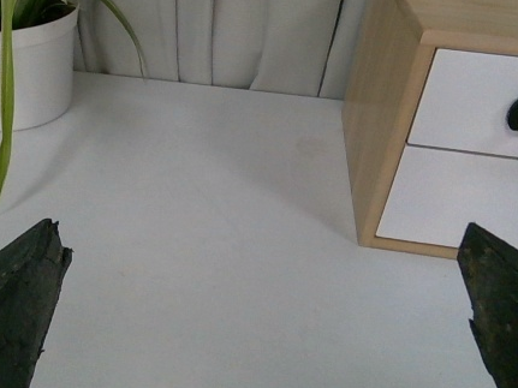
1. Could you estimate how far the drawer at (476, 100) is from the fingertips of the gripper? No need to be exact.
About 32 cm.
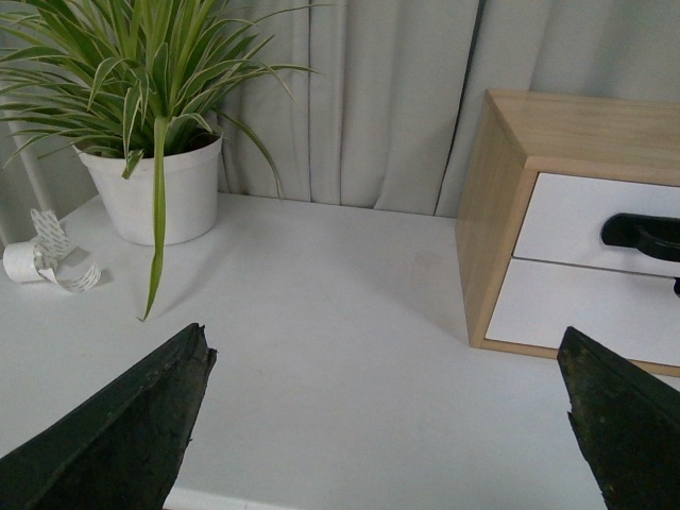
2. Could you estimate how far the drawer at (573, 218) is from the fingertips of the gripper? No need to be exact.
About 31 cm.
